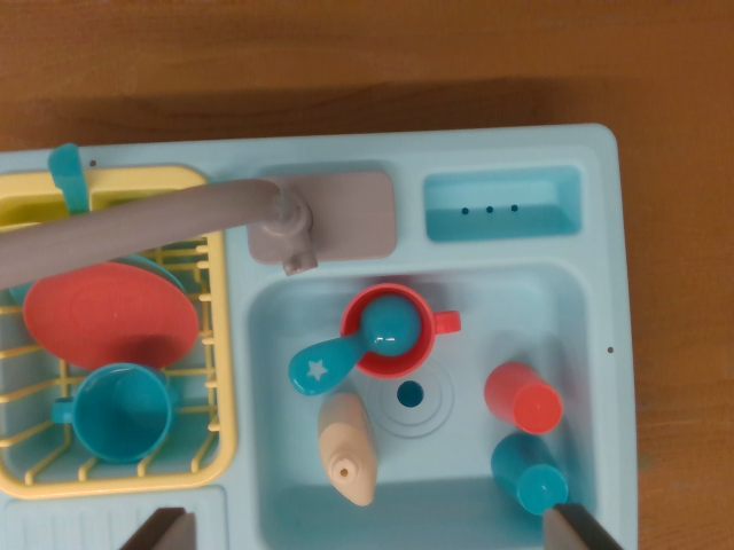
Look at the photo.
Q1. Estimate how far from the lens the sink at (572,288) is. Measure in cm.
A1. 42.5 cm.

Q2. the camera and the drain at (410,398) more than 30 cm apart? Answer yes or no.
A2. Yes.

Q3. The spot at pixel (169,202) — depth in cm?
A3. 24.7 cm.

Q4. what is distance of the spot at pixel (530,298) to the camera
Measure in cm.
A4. 47.3 cm.

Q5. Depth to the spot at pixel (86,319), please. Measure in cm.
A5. 43.3 cm.

